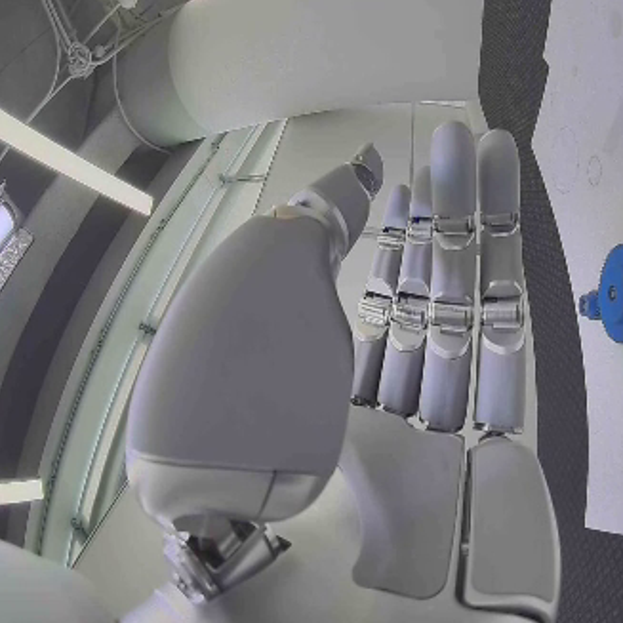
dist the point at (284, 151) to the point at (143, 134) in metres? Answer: 1.1 meters
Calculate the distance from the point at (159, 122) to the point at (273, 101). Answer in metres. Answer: 0.9 meters
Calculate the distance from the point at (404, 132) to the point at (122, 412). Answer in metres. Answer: 2.1 meters
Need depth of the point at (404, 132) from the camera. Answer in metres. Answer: 1.4 meters
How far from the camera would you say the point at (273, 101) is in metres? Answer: 1.1 meters
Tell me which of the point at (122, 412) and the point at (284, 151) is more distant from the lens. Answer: The point at (284, 151)
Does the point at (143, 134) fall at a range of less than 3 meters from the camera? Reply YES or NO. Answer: YES
